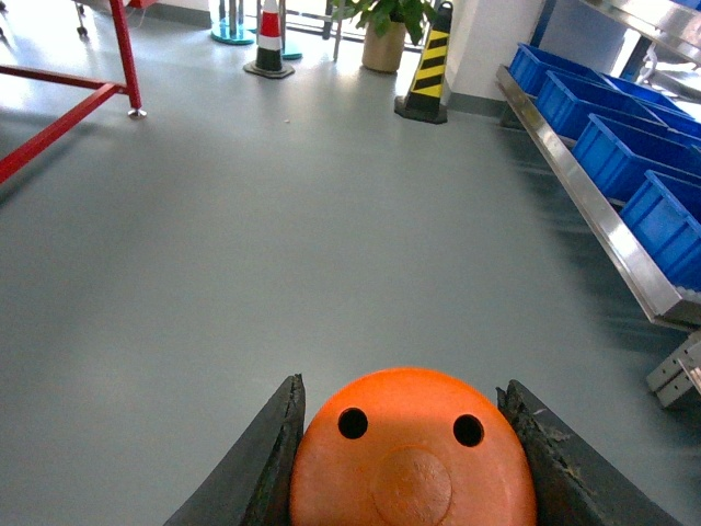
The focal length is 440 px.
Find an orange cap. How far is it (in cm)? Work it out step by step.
Location: (408, 448)
Edges: (300, 447), (520, 447)
Span in pixels = 520 − 300 = 220 px
True span ≈ 3.9 cm
Distance from the camera = focal length × true span ÷ span in pixels = 440 × 3.9 ÷ 220 = 7.8 cm
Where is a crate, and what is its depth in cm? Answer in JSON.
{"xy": [663, 213], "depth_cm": 132.5}
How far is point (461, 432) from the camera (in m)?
0.078
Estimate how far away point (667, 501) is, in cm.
115.6
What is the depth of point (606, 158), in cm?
161.1
